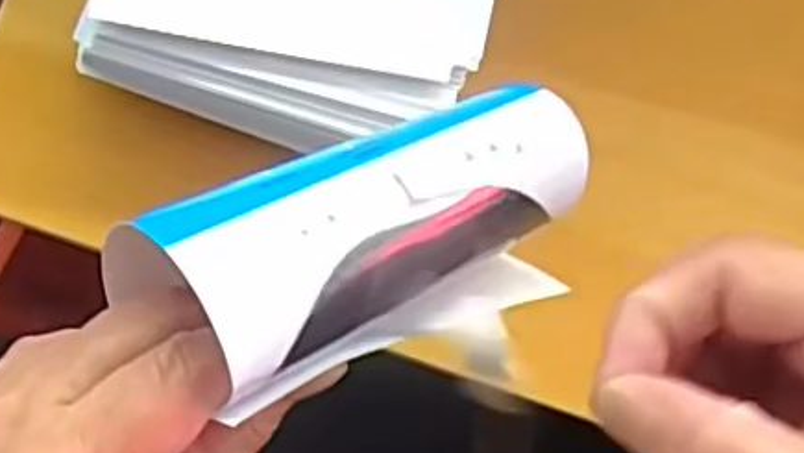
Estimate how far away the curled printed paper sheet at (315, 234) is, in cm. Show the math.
Edge pixels: (107, 302), (585, 131)
Real size ≈ 12.1 cm
Apparent size = sqrt((585 - 107)^2 + (302 - 131)^2) = 508 px
Focal length ≈ 1060 px
Distance from the camera = focal length * real size / apparent size = 1060 * 12.1 / 508 = 25.2 cm
